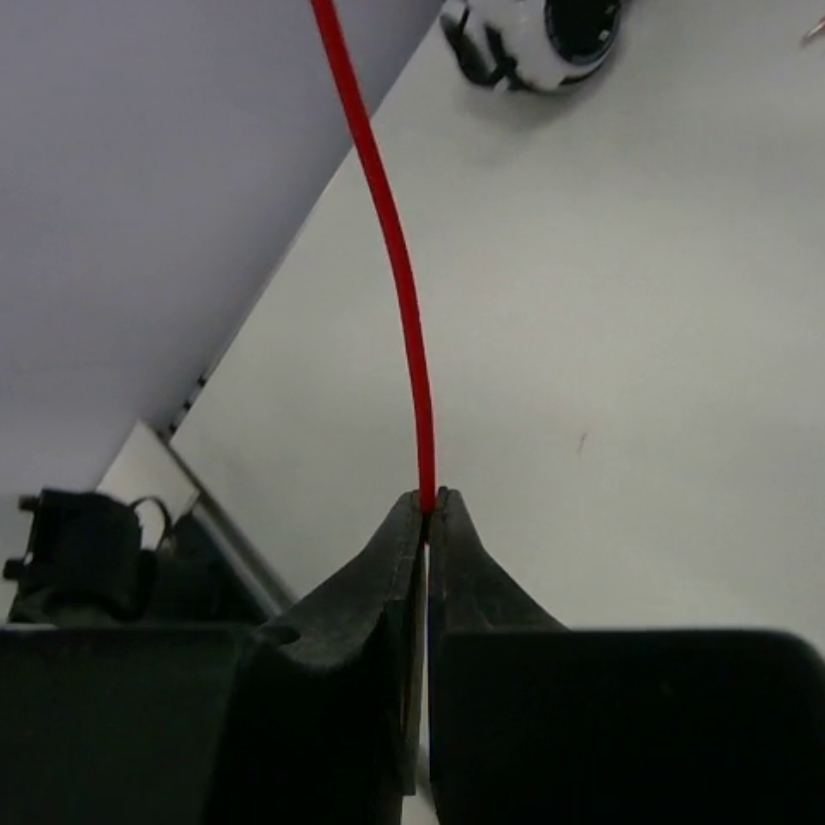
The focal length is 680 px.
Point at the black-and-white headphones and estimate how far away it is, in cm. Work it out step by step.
Location: (531, 38)
Opposite edges: (451, 47), (612, 47)
Size in pixels = 612 - 451 = 161 px
Physical size: about 11.7 cm
Depth = focal length * physical size / size in pixels = 680 * 11.7 / 161 = 49.4 cm
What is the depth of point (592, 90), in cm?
49.4
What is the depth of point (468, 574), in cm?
9.5
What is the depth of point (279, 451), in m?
0.552
